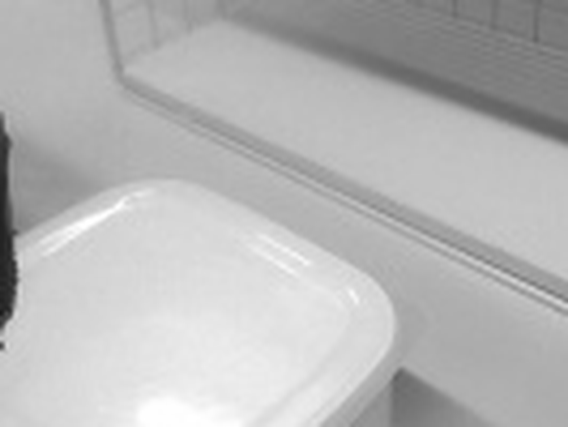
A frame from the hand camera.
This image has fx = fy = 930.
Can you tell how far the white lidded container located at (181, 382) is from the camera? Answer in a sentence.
The camera is separated from the white lidded container located at (181, 382) by 25.1 centimetres.
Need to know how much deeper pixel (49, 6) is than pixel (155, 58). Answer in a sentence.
Pixel (49, 6) is more remote from the camera than pixel (155, 58) by 9.5 centimetres.
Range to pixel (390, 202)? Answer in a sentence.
Pixel (390, 202) has a depth from the camera of 39.2 centimetres.
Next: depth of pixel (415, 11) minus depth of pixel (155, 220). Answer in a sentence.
The depth gap between pixel (155, 220) and the farther pixel (415, 11) is 21.8 centimetres.
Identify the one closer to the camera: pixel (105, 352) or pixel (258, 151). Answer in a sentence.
In the depth comparison of pixel (105, 352) and pixel (258, 151), the closer one is pixel (105, 352).
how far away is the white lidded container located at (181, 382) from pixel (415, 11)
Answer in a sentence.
A straight line from pixel (415, 11) to the white lidded container located at (181, 382) would be 33.3 centimetres long.
